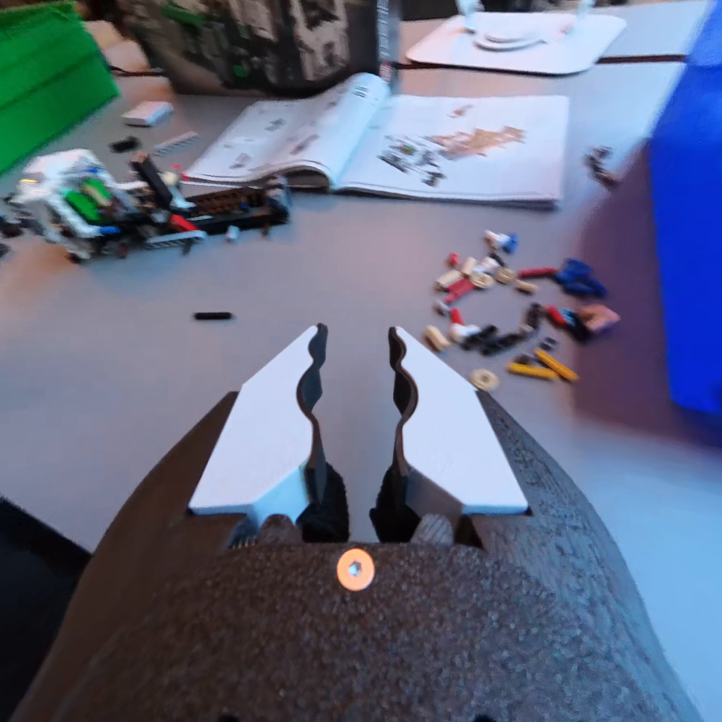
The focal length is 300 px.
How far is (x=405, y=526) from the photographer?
146 mm

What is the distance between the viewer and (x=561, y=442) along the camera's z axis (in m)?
0.154

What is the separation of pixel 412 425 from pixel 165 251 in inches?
11.92

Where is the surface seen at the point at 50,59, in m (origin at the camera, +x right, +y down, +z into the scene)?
(-0.432, -0.419, 0.422)

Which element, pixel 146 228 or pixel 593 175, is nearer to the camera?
pixel 593 175

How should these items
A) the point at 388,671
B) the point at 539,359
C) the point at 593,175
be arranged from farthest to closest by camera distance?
the point at 593,175 > the point at 539,359 > the point at 388,671

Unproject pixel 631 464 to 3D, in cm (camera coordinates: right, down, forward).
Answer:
(13.0, 4.9, 14.5)

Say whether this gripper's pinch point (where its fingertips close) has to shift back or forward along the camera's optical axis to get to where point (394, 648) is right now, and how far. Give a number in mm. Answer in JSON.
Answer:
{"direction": "back", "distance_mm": 111}

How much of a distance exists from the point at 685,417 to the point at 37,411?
0.392 metres

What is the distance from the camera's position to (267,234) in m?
0.271

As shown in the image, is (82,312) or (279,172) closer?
(82,312)

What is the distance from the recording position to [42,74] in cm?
41.9

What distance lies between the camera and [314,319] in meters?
0.217

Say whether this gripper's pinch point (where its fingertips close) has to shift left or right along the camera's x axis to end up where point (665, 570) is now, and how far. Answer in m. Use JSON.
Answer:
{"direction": "right", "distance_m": 0.127}

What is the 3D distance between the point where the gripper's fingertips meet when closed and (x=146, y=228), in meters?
0.253

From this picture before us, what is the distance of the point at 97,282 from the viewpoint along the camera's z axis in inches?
10.67

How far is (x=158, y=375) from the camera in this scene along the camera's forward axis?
0.692 feet

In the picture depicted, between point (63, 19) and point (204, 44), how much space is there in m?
0.219

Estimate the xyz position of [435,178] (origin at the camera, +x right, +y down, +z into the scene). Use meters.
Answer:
(0.067, -0.163, 0.272)

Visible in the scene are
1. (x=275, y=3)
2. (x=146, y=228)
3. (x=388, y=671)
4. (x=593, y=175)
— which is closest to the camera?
(x=388, y=671)

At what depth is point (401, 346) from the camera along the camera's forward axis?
0.117m

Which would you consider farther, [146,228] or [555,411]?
[146,228]

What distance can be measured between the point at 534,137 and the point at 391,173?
0.137m

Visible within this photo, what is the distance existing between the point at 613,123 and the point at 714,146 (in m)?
0.159

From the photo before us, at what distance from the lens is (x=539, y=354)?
0.574ft

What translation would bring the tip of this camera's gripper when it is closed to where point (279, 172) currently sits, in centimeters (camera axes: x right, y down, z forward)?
(-7.7, -16.4, 13.6)

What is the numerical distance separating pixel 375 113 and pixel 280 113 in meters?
0.134
